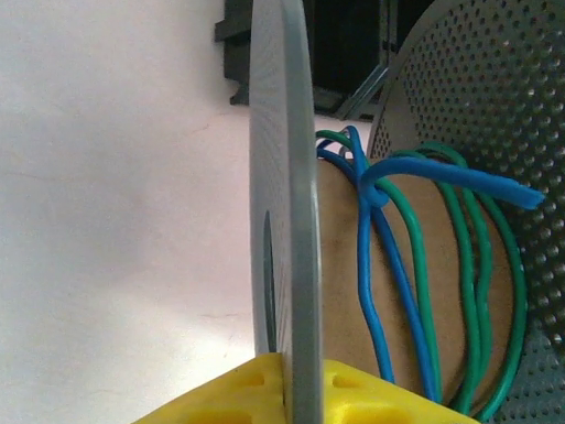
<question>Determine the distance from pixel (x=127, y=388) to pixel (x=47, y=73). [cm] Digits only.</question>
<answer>21.7</answer>
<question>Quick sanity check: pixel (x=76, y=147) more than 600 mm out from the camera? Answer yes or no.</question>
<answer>no</answer>
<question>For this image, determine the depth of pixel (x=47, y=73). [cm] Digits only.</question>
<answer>26.4</answer>
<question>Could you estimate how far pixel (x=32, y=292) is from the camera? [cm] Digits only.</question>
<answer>26.6</answer>
